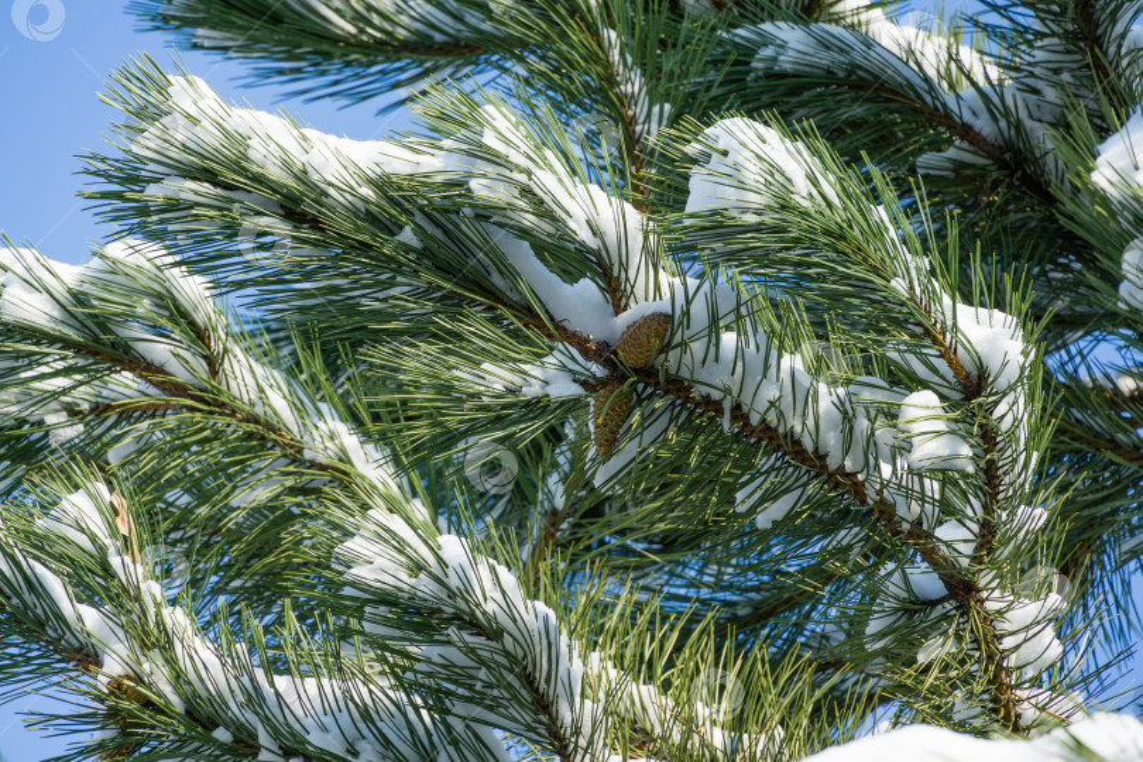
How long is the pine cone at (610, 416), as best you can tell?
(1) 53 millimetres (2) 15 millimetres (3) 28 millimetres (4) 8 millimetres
1

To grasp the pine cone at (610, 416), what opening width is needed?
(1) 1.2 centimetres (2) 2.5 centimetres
2

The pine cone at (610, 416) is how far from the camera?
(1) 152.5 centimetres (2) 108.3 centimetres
2

